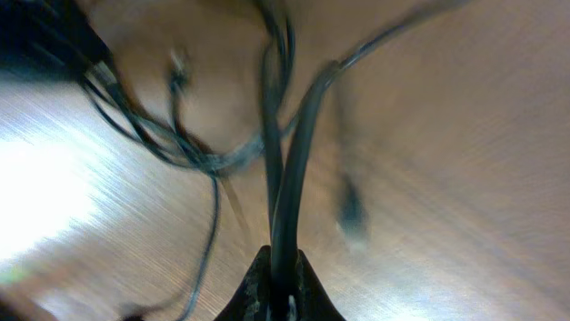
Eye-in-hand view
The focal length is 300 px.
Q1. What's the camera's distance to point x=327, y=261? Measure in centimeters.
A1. 25.6

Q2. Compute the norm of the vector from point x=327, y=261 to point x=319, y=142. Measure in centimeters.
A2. 10.3

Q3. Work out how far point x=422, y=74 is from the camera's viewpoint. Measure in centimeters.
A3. 23.4

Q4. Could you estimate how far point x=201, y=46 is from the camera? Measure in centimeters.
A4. 26.1

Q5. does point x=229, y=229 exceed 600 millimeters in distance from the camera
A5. No

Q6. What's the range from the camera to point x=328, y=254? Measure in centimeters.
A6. 25.5

